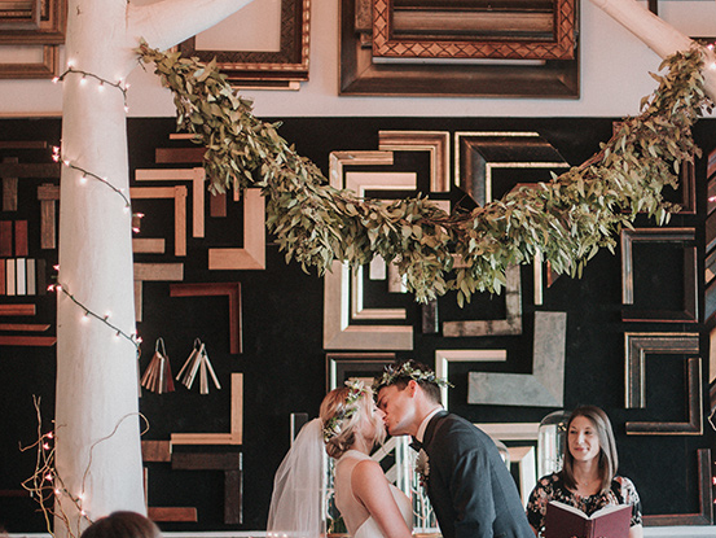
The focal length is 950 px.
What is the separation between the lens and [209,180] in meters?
4.60

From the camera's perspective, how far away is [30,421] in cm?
454

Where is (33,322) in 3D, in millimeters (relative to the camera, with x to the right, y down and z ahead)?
(-1529, 252, 4567)

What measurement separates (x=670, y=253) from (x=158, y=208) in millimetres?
2458

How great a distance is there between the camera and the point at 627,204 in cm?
387

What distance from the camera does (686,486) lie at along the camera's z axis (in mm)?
4415

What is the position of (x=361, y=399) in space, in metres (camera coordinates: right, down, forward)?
(0.02, 0.51, 3.74)

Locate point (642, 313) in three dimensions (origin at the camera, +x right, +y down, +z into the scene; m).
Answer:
(1.36, 0.21, 4.48)

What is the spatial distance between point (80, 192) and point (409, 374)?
1.32 meters

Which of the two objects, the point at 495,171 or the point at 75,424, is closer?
the point at 75,424

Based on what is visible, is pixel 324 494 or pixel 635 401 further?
pixel 635 401

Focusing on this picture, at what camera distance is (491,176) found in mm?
4531

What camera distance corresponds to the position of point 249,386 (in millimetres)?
4505

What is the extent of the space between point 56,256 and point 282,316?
111 cm

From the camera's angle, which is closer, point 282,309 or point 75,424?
point 75,424

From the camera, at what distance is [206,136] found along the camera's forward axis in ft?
11.9

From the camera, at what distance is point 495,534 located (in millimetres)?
3224

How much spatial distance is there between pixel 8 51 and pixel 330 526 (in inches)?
108

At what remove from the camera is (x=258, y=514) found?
4.44 metres

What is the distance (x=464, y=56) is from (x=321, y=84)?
0.70 metres

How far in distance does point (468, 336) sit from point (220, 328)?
1174 mm
